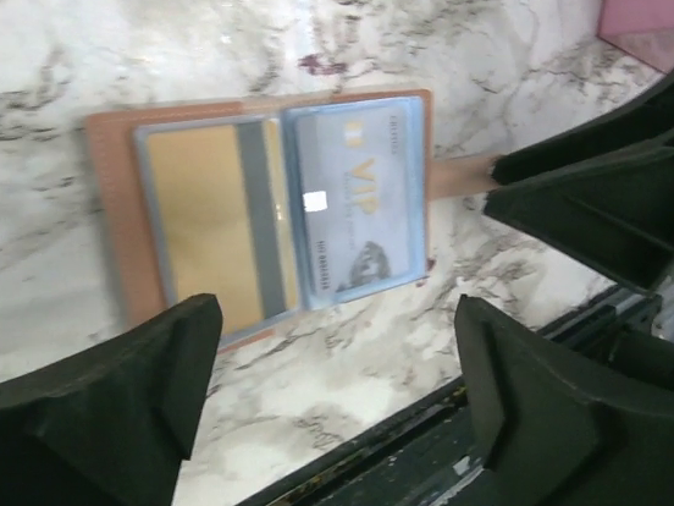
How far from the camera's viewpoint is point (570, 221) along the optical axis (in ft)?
0.692

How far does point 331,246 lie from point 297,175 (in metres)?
0.038

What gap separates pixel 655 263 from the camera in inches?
7.90

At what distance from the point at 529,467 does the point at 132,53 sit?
17.6cm

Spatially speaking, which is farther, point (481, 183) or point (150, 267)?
point (481, 183)

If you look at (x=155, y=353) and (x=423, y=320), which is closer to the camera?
(x=155, y=353)

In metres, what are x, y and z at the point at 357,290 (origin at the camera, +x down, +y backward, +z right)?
(0.019, -0.241, 0.010)

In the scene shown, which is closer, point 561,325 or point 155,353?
point 155,353

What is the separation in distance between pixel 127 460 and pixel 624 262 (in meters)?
0.209

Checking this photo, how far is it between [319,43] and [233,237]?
0.310ft

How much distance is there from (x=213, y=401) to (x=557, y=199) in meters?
0.182

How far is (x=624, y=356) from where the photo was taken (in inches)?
17.10

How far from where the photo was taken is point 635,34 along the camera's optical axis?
314 millimetres

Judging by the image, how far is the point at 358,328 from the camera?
0.267 m

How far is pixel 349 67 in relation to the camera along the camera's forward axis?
223 millimetres

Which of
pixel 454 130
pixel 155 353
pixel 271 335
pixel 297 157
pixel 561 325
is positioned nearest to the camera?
pixel 155 353

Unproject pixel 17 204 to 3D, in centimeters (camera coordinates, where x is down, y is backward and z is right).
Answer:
(-1.6, -16.3, -10.7)

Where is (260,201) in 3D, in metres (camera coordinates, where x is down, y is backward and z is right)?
(-0.021, -0.200, -0.031)

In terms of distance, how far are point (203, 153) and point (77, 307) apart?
7.4 centimetres

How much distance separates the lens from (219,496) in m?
0.240

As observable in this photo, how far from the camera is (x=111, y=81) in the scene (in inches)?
6.68

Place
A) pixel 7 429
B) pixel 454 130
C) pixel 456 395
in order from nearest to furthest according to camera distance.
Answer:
pixel 7 429 → pixel 454 130 → pixel 456 395

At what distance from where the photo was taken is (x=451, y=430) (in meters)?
0.347
